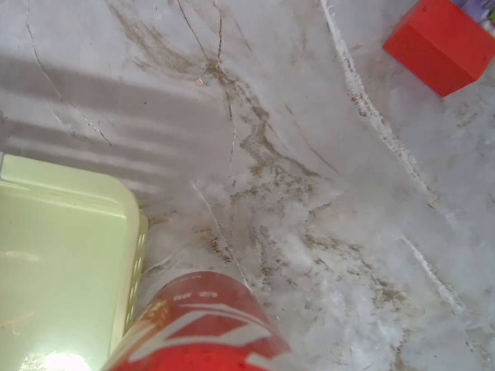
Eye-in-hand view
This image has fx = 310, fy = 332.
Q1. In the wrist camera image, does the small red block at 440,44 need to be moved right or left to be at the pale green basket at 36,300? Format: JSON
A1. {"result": "left"}

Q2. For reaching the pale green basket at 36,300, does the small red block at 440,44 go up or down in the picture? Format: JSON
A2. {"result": "down"}

